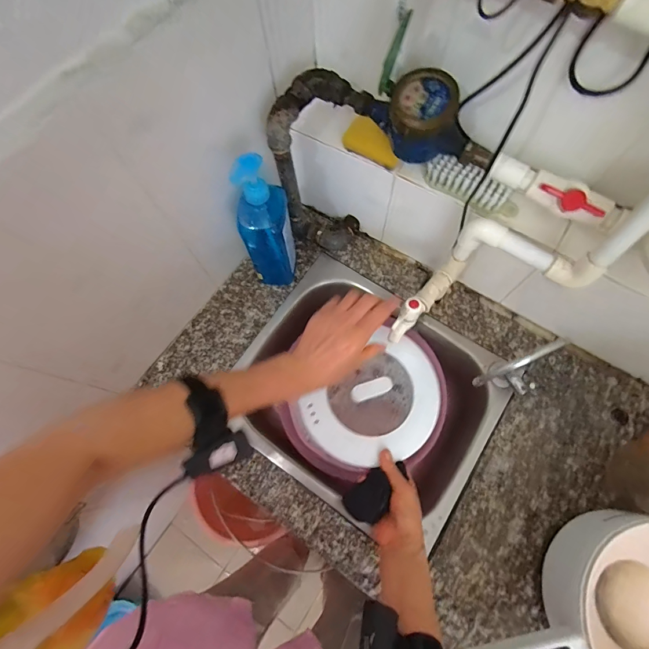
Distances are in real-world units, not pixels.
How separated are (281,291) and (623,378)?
2.033 ft

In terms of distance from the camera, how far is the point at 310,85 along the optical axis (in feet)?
1.631

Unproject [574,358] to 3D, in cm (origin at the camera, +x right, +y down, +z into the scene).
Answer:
(43.7, 6.0, 62.8)

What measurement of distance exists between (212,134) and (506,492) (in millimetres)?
686

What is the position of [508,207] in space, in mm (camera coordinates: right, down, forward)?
(263, -167, 513)

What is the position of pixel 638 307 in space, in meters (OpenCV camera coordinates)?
(0.449, -0.024, 0.514)

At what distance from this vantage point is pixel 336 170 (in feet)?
2.126

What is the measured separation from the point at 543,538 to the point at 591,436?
7.21 inches

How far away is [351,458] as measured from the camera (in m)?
0.535

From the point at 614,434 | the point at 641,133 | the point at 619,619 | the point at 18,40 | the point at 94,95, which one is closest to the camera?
the point at 18,40

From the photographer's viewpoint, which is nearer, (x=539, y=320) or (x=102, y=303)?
(x=102, y=303)

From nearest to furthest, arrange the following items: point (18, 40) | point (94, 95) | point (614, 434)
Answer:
point (18, 40), point (94, 95), point (614, 434)

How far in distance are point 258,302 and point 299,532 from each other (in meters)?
0.392

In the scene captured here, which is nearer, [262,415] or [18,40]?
[18,40]

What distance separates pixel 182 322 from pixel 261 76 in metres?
0.413

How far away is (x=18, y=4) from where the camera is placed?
28.0 centimetres

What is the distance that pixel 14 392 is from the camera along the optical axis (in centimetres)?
43.8

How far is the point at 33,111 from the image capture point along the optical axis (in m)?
0.313

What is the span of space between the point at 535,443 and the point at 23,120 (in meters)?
0.755

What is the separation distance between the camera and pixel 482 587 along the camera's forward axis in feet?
1.702

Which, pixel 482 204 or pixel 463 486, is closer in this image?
pixel 482 204

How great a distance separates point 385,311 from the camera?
45.7 centimetres

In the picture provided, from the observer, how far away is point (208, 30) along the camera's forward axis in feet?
1.349
